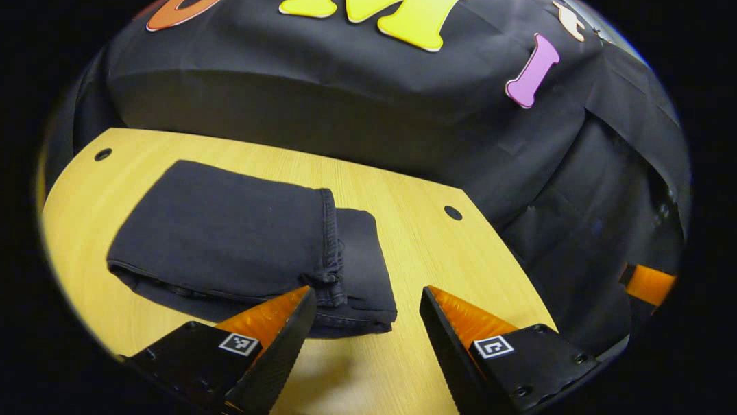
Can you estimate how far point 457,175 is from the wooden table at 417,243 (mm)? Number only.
334
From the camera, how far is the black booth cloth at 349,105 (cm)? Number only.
36.4
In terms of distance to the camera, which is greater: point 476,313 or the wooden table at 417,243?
wooden table at 417,243
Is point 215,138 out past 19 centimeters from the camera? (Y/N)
Y
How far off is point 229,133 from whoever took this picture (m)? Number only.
0.350
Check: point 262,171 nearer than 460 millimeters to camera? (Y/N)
Y
